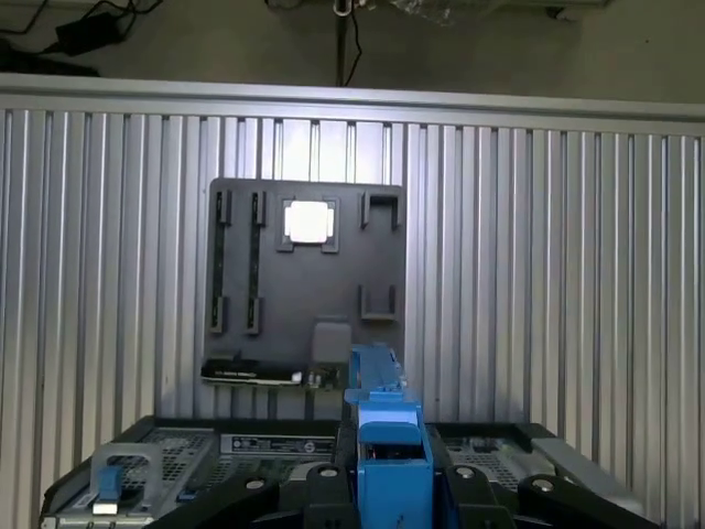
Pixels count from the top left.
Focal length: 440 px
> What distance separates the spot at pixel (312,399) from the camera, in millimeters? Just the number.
460
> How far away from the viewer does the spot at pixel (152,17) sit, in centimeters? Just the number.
129.1
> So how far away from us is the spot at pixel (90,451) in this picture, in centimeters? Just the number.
44.3
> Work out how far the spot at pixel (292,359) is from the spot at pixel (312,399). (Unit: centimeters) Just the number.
5.0
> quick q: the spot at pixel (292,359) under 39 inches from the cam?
yes
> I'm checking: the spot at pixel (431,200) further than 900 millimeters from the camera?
no
